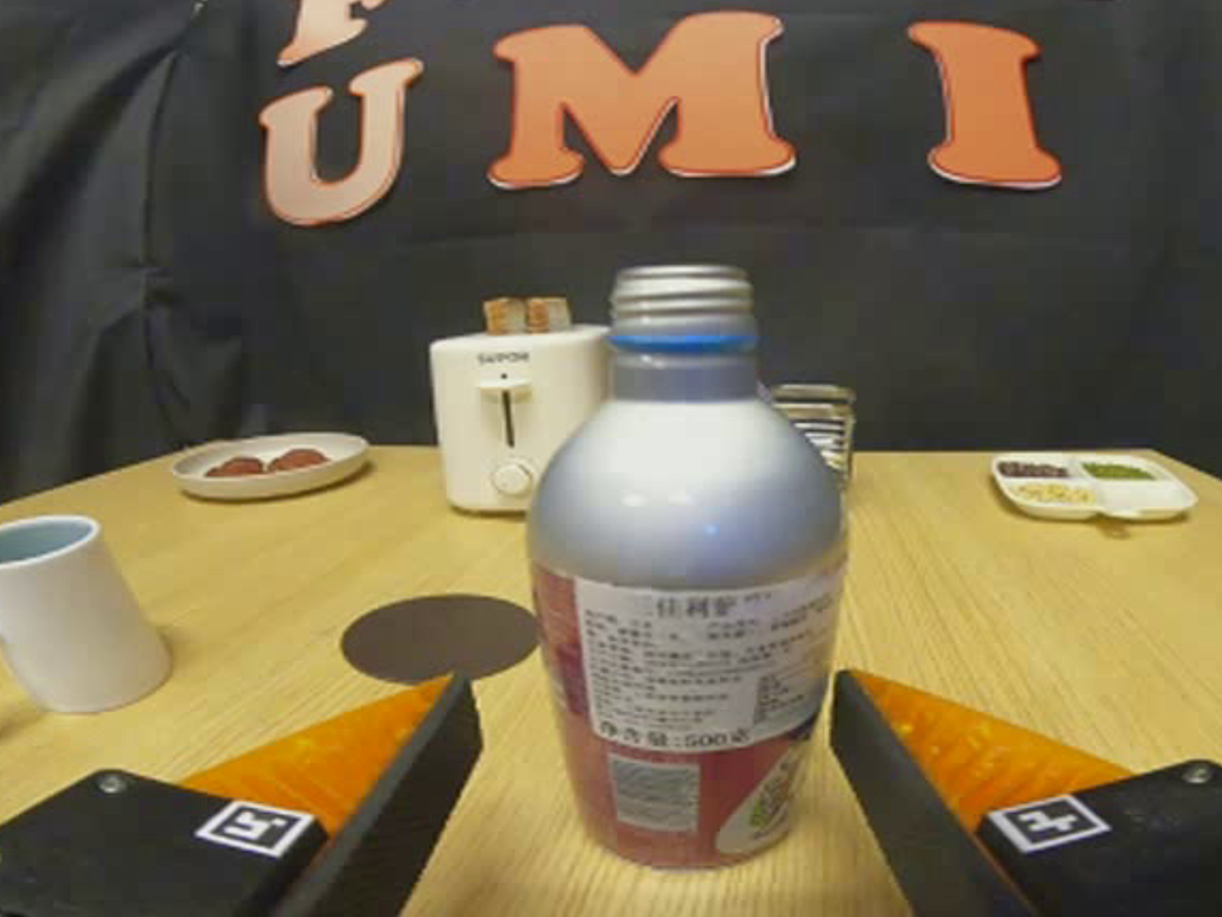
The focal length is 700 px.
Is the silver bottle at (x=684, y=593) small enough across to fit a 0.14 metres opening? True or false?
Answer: True
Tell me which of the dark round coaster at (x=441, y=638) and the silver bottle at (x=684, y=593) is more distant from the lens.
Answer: The dark round coaster is the farther one.
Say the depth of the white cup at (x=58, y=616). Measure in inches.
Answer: Roughly 8.7 inches from the viewpoint.
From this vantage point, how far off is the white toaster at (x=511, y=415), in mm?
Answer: That's 541 millimetres.
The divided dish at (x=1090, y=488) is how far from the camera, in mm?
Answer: 513 millimetres, roughly.
